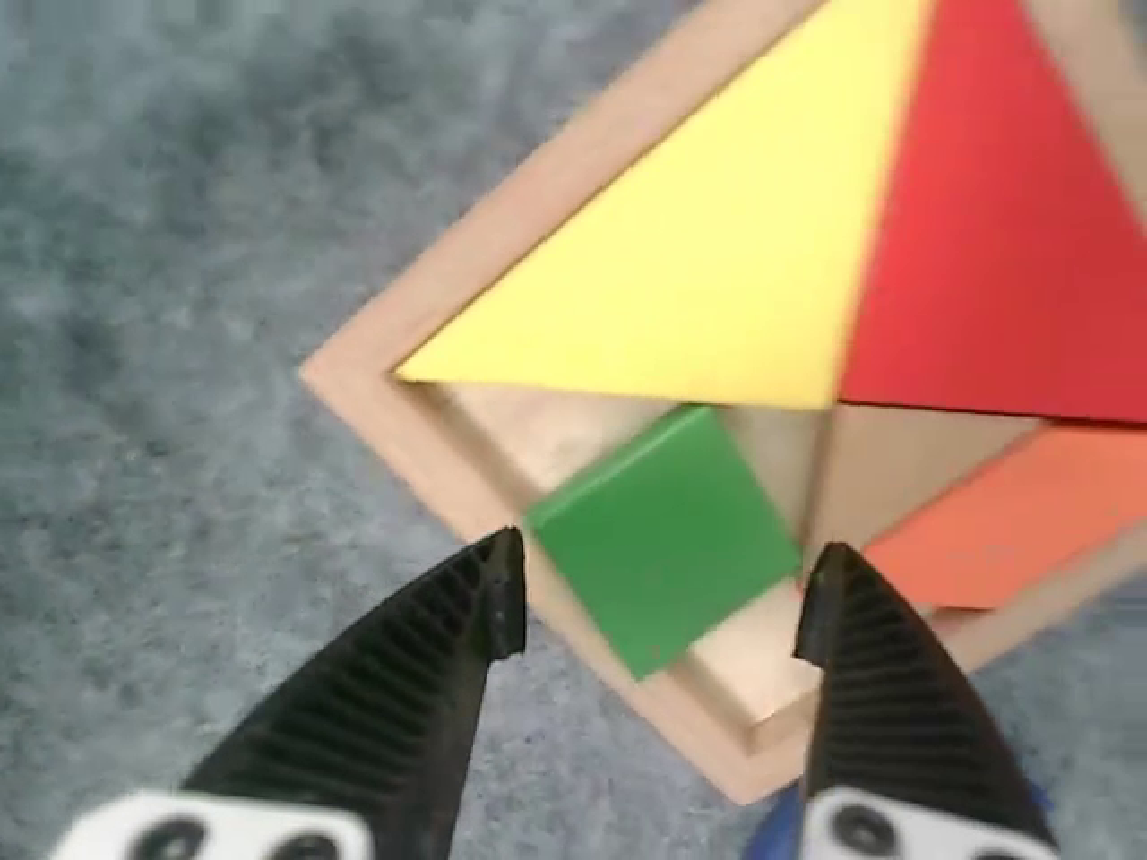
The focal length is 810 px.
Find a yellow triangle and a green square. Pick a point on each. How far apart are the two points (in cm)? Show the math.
Yellow triangle: at (717, 269), depth ≈ 12.3 cm
Green square: at (664, 527), depth ≈ 13.8 cm
Gap across the image ≈ 4.1 cm
Depth gap = 13.8 - 12.3 = 1.5 cm
Total distance = sqrt(gap across the image^2 + depth gap^2) = sqrt(4.1^2 + 1.5^2) = 4.4 cm
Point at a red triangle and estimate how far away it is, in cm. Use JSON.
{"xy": [1004, 251], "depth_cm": 12.2}
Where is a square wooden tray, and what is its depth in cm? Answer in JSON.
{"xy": [522, 189], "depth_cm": 11.9}
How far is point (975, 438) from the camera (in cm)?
13.4
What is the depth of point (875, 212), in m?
0.119
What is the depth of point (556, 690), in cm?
16.4
